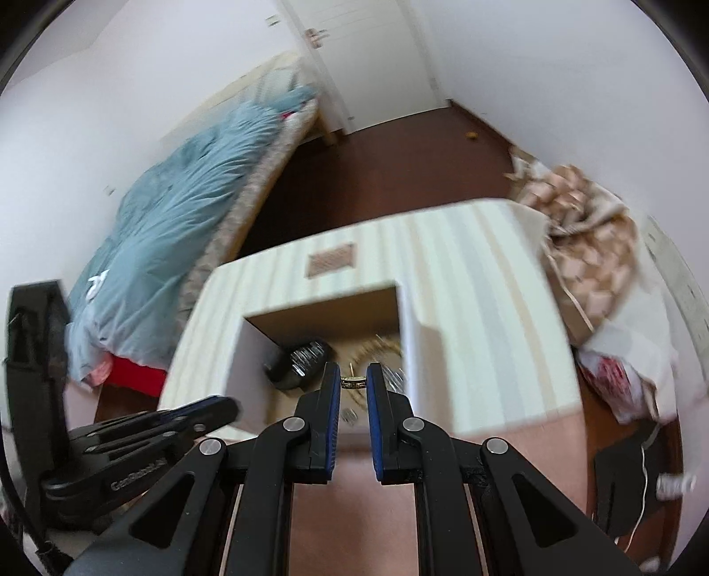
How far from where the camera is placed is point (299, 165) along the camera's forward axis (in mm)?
2003

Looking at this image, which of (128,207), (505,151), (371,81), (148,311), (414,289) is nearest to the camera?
(414,289)

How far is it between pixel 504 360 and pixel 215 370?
367mm

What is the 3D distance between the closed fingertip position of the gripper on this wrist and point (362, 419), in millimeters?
132

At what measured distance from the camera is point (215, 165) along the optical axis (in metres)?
0.71

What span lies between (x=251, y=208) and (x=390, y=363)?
73.6 cm

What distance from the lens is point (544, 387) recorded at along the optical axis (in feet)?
0.61

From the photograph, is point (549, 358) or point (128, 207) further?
point (128, 207)

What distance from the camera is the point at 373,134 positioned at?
1.88 metres

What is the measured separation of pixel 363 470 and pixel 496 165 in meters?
1.42

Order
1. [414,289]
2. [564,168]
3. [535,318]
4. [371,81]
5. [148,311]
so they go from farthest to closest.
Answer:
[371,81]
[564,168]
[148,311]
[414,289]
[535,318]

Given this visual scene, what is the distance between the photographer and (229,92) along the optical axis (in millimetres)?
1577

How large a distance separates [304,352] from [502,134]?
1.54 m

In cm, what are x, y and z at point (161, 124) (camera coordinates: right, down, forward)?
(-181.6, -168.3, 171.0)

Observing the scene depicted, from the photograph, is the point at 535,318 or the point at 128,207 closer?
the point at 535,318

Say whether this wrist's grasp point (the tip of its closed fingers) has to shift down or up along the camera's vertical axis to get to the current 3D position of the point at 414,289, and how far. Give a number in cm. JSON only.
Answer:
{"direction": "up", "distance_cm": 4.9}

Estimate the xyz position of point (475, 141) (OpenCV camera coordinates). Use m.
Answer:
(0.734, -0.956, 1.308)

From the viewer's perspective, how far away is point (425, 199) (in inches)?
44.86

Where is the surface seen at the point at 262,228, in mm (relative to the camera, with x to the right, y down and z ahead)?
(-544, -436, 1545)

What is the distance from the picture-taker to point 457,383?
0.740 ft

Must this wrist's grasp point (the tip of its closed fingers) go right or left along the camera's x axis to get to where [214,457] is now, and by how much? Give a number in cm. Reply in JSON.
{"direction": "left", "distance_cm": 3.8}

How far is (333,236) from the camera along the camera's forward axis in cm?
42.2

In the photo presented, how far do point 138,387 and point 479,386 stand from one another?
103.7 cm

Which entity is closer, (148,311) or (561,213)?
(148,311)

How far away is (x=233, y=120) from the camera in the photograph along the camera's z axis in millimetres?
1249

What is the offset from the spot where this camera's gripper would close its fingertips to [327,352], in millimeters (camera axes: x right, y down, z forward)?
(-28, 17, 153)

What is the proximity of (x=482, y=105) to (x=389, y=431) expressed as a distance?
1.80 meters
